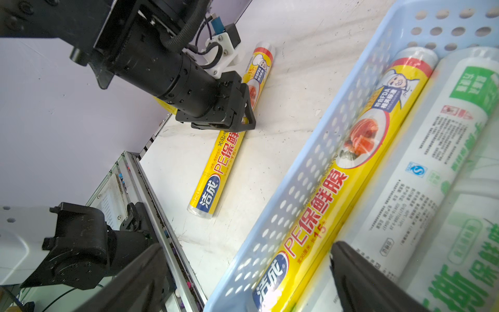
remaining gripper advance to the yellow-labelled plastic wrap roll located at (x=309, y=239) = 52 mm
the light blue basket located at (x=446, y=26) vertical offset from gripper line, end-effector frame = 113 mm up
the yellow-labelled plastic wrap roll located at (x=309, y=239) left/right from fingers = 59 mm to the right
jaw tips to the light blue basket located at (x=446, y=26) forward along the approach axis = 131 mm
the light blue basket located at (x=446, y=26) left/right of gripper = Right
